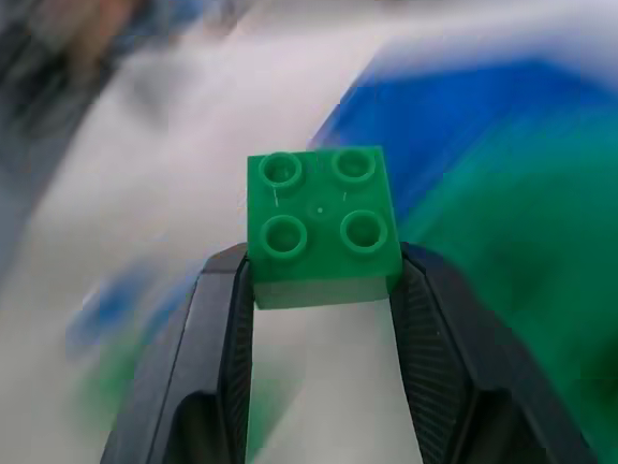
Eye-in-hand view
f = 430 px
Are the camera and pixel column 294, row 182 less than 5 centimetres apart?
nope
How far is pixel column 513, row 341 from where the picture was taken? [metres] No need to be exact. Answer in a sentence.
From where the picture was taken, pixel column 513, row 341 is about 0.06 metres away.
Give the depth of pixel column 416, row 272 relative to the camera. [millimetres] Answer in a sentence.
The distance from the camera to pixel column 416, row 272 is 78 millimetres.
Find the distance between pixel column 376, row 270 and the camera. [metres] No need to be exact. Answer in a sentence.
In camera coordinates, pixel column 376, row 270 has a depth of 0.09 metres.
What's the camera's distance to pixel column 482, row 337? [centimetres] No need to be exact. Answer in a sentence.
Pixel column 482, row 337 lies at roughly 6 centimetres from the camera.
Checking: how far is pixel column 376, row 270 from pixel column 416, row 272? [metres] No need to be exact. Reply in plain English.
Straight-line distance, pixel column 376, row 270 to pixel column 416, row 272: 0.01 metres.
